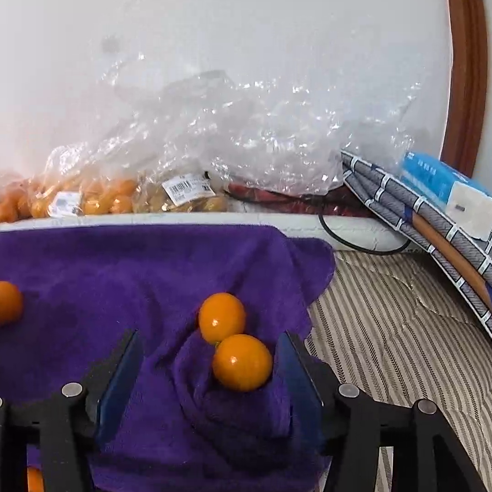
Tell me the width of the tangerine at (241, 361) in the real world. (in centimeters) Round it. Best guess: 3 cm.
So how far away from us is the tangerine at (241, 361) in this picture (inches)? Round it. 6 in, roughly.
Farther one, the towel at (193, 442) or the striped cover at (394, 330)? The striped cover is the farther one.
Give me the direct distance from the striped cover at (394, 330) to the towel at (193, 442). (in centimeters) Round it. 18 cm or so.
